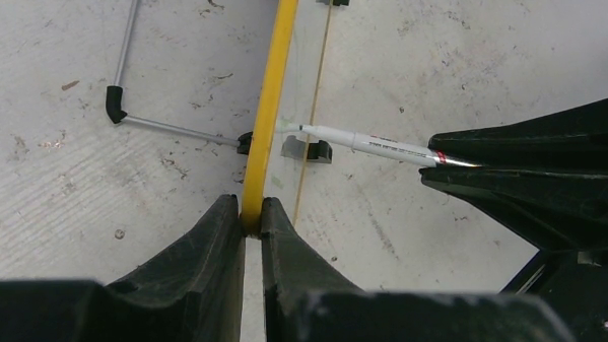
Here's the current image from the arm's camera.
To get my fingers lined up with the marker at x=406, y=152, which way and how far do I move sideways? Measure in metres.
Looks like 0.080 m to the right.
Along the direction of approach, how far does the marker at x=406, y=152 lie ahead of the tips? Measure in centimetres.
I'd say 7.1 cm.
